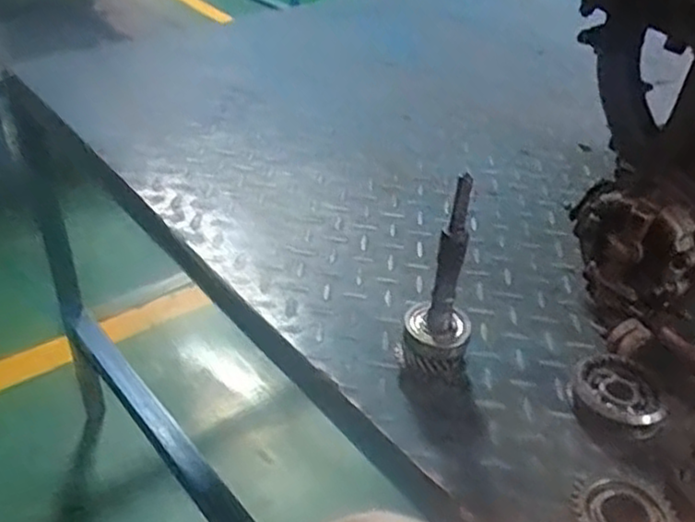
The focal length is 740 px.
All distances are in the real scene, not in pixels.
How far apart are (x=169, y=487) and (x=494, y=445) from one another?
3.362ft

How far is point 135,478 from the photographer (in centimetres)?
142.9

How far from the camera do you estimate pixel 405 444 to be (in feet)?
1.79

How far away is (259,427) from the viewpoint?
1.65m

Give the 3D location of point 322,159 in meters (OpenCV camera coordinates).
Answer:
(-0.031, -0.124, 0.898)

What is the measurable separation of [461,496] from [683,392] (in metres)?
0.21

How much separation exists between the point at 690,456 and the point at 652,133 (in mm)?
320

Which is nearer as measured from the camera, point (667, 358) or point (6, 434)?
point (667, 358)

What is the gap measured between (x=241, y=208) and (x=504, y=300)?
31.5 cm

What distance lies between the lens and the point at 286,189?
2.780 feet

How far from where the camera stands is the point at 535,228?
2.599 ft

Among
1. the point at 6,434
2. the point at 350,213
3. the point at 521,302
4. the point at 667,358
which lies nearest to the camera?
the point at 667,358

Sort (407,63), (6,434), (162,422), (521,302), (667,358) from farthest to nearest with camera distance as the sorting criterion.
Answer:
1. (6,434)
2. (407,63)
3. (162,422)
4. (521,302)
5. (667,358)

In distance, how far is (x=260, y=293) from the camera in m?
0.68

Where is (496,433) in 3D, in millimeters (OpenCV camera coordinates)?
(113, 130, 556)

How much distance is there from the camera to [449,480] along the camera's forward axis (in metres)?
0.52

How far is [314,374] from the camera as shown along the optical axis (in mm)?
607

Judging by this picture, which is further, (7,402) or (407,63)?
(7,402)

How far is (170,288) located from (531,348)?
105.0 centimetres

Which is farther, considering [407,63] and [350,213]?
[407,63]

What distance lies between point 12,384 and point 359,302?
3.850 feet

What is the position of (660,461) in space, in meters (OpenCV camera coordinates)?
(0.225, 0.144, 0.528)

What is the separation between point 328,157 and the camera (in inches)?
35.08
